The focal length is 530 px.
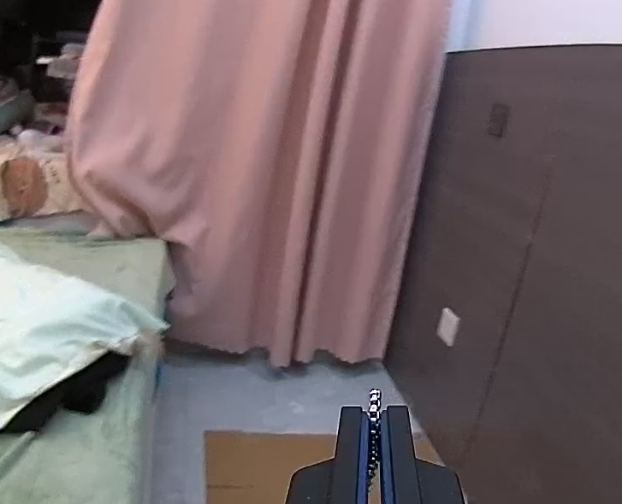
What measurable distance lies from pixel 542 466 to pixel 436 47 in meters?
1.285

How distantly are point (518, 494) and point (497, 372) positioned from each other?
30.8cm

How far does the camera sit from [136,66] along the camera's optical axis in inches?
55.34

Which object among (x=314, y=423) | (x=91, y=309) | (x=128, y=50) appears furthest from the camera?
(x=314, y=423)

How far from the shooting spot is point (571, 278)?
99.4 centimetres

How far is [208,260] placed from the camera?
64.76 inches

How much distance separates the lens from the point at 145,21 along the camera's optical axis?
1372 millimetres

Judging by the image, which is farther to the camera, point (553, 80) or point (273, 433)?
point (273, 433)

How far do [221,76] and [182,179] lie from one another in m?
0.330

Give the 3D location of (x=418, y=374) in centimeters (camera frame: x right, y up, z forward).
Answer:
(34.3, -39.3, 163.4)

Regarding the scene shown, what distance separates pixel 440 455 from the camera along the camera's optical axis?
1.433 m

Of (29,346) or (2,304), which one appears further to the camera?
(2,304)

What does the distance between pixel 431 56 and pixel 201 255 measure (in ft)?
3.174

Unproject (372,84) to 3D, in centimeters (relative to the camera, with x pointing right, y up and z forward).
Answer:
(18.1, 51.8, 155.9)

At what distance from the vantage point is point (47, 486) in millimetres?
572

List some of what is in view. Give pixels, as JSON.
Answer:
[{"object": "beaded chain", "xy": [375, 399]}]

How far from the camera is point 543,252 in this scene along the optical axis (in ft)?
3.595

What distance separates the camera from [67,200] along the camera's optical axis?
1.596m
